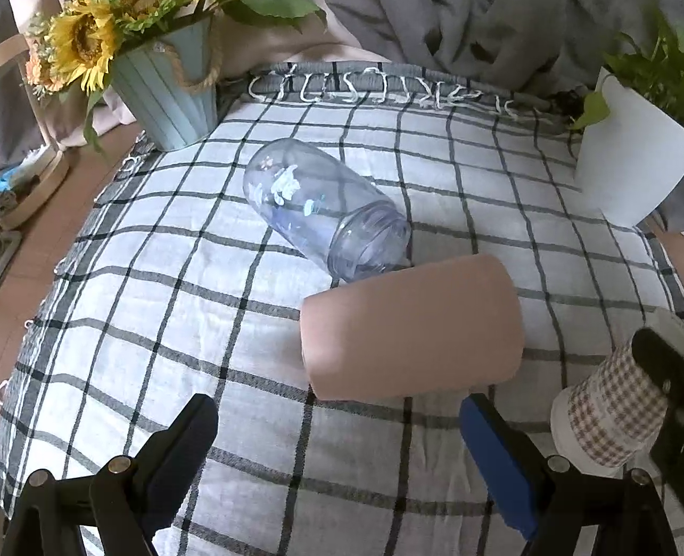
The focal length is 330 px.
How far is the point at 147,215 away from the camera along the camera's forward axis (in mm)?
293

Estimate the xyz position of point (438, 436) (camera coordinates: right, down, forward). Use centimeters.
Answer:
(5.8, 9.3, 17.1)

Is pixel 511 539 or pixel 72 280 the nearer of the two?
pixel 511 539

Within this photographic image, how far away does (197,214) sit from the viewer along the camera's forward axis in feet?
0.940

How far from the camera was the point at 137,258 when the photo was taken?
25.7 cm

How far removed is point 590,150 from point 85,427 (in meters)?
0.550

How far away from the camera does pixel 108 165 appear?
1.273 feet

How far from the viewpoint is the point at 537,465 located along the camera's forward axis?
63 millimetres

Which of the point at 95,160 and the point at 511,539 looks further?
the point at 95,160

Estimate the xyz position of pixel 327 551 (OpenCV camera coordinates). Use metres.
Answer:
(-0.008, 0.149, 0.133)

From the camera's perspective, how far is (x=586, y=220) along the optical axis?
0.276 meters

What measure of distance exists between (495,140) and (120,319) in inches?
17.73

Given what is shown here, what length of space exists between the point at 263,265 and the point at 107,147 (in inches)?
17.72

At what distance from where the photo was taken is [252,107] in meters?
0.418

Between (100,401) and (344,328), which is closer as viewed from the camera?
(344,328)

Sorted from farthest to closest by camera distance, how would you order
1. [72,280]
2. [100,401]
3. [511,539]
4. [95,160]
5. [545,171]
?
[95,160] > [545,171] > [72,280] > [100,401] > [511,539]

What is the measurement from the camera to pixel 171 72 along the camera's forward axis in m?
0.276

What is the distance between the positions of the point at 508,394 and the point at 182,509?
22.0 cm

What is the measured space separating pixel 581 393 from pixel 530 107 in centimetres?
40.5

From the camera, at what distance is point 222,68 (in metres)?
0.391

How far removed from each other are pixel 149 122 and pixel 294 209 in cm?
28.7

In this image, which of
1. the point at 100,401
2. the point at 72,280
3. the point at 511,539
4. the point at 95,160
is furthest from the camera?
the point at 95,160

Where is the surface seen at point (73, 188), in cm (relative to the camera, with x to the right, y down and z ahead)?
(-41.6, -15.3, 36.9)
